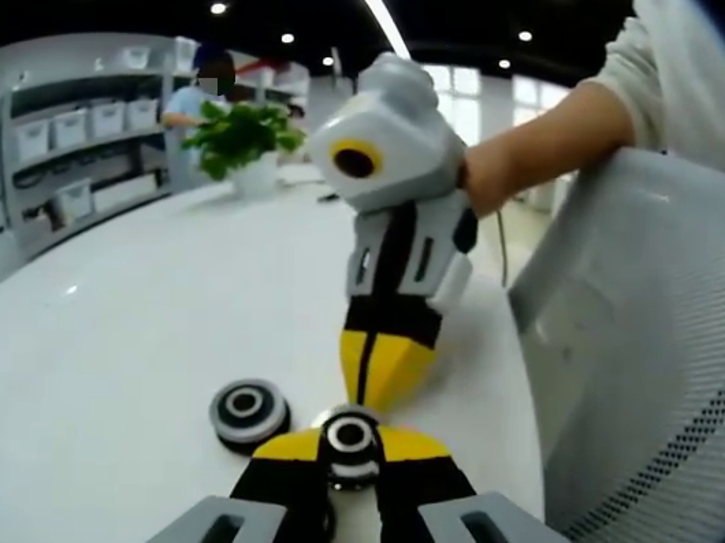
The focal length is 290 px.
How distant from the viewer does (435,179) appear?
14.8cm

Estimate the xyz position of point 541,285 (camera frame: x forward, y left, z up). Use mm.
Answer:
(251, -179, -10)

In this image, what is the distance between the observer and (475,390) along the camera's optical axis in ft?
0.53

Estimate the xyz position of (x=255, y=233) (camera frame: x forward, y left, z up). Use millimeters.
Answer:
(457, 177, 66)

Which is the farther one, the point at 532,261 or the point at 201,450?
the point at 532,261

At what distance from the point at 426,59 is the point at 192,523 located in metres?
5.20

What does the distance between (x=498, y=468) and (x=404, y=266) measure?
130mm

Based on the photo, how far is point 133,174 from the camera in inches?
77.10

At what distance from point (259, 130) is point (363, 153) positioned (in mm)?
677

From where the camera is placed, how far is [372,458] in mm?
106

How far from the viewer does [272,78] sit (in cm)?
305.5

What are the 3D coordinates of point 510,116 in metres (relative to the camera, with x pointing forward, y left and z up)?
(3.701, -2.367, 2.476)

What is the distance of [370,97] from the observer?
13.5 centimetres

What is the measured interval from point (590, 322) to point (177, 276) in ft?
1.43

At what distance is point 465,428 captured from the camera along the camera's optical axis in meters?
0.14

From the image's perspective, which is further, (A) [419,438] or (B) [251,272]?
(B) [251,272]

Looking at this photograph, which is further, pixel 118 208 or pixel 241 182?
pixel 118 208

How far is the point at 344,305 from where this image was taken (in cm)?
25.4

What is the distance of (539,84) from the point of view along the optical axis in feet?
11.02

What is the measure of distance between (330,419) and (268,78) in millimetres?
3879

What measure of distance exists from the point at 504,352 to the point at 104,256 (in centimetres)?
66.0

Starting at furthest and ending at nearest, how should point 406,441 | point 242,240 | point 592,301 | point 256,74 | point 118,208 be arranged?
point 256,74
point 118,208
point 242,240
point 592,301
point 406,441

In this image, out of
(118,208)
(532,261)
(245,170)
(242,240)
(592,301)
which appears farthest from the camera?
(118,208)
